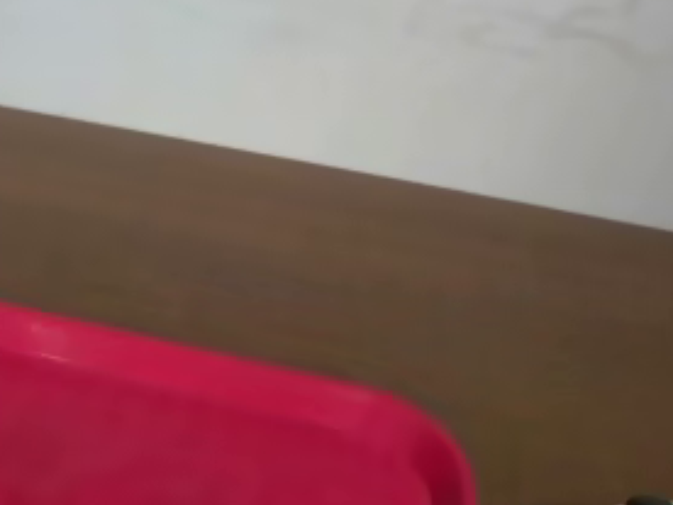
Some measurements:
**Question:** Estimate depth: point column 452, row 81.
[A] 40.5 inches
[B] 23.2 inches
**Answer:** B

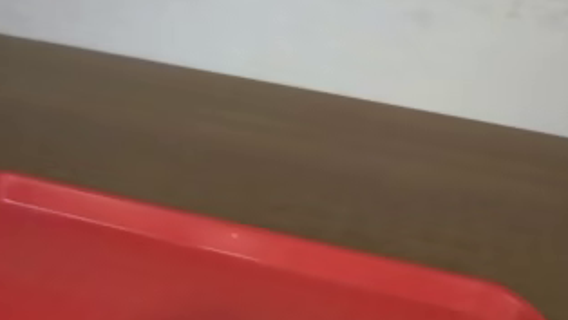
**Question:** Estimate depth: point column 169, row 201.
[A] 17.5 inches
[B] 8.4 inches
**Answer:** A

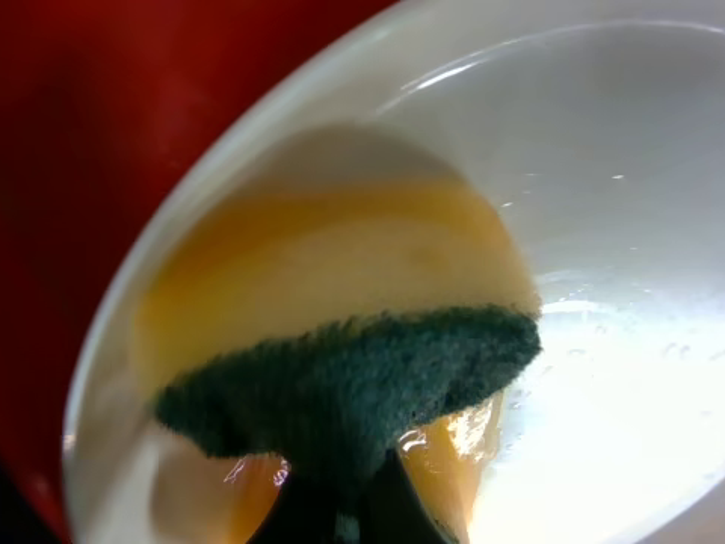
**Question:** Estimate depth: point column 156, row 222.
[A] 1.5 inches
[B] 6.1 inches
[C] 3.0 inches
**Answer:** C

